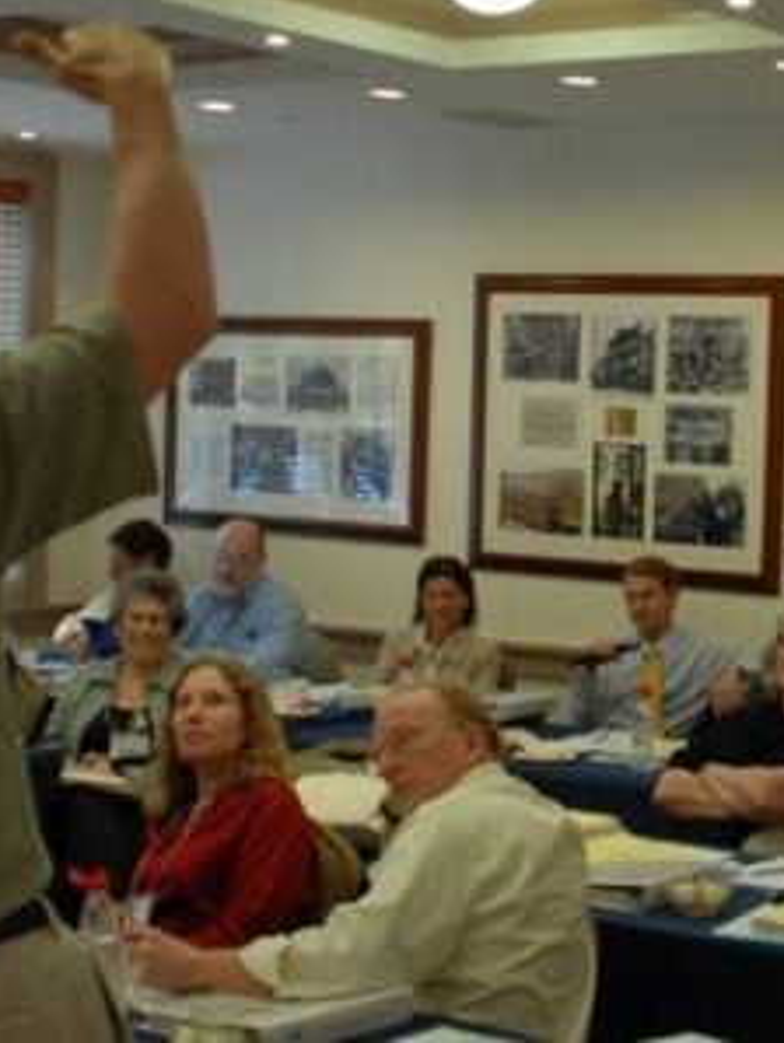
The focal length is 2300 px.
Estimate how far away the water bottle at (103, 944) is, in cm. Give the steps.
Opposite edges: (108, 893), (112, 998)
Actual size across the view: about 17.5 cm
Apparent size = sqrt((112 - 108)^2 + (998 - 893)^2) = 105 px
Distance = focal length * actual size / apparent size = 2300 * 17.5 / 105 = 383.3 cm
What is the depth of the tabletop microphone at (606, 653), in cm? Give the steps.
Opposite edges: (571, 665), (639, 638)
Actual size across the view: about 25.0 cm
Apparent size = sqrt((639 - 571)^2 + (665 - 638)^2) = 73 px
Distance = focal length * actual size / apparent size = 2300 * 25.0 / 73 = 787.7 cm
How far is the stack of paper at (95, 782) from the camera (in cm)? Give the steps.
Opposite edges: (59, 777), (137, 790)
Actual size across the view: about 21.7 cm
Apparent size = sqrt((137 - 59)^2 + (790 - 777)^2) = 79 px
Distance = focal length * actual size / apparent size = 2300 * 21.7 / 79 = 631.8 cm
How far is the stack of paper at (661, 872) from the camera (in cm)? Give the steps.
Opposite edges: (588, 866), (734, 877)
Actual size across the view: about 28.0 cm
Apparent size = sqrt((734 - 588)^2 + (877 - 866)^2) = 146 px
Distance = focal length * actual size / apparent size = 2300 * 28.0 / 146 = 441.1 cm
